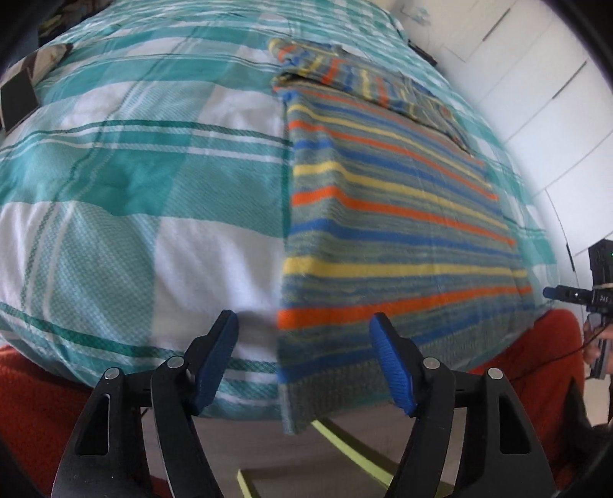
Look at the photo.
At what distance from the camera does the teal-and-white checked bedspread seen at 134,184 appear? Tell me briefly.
Close to 12.1 cm.

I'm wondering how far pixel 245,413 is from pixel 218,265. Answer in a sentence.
I get 8.4 cm.

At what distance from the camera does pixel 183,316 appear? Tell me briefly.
Approximately 10.4 cm.

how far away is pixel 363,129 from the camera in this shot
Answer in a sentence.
I'd say 22.3 cm.

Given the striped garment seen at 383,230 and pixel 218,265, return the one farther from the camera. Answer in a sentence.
The more distant is the striped garment seen at 383,230.

